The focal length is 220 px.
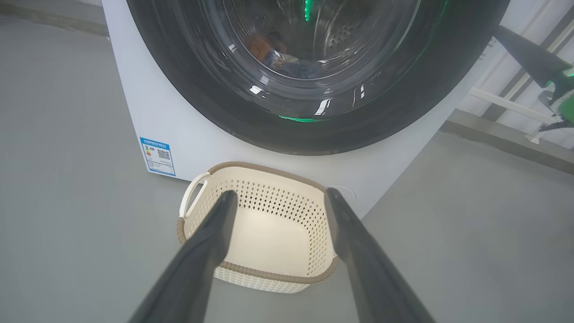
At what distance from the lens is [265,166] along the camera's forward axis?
476 millimetres

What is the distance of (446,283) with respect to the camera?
0.514 meters

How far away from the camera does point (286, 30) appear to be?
0.340 meters

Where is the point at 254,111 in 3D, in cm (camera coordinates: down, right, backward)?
(-7.7, -5.4, -36.4)

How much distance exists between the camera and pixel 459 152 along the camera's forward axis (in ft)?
3.432

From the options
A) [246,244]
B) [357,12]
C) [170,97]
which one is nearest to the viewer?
[357,12]

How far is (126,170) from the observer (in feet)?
1.765

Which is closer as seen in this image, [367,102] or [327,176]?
[367,102]

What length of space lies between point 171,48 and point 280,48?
0.536ft

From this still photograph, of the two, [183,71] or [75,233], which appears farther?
[75,233]

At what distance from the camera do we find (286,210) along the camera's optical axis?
0.527 m

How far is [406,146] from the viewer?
40.8 centimetres

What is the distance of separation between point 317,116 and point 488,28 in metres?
0.236

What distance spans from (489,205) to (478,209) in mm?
87

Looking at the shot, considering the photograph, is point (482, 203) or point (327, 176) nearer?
point (327, 176)

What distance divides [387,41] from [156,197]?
1.816ft

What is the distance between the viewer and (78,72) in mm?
720

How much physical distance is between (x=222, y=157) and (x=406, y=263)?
1.656ft

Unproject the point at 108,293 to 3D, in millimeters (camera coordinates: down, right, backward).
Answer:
(230, -304, -360)

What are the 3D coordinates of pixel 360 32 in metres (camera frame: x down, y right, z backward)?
(-0.186, 0.108, -0.318)

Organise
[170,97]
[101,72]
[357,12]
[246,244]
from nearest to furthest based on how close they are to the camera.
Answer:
1. [357,12]
2. [170,97]
3. [246,244]
4. [101,72]

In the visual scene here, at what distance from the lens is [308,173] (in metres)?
0.480

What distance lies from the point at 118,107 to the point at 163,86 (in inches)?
17.42
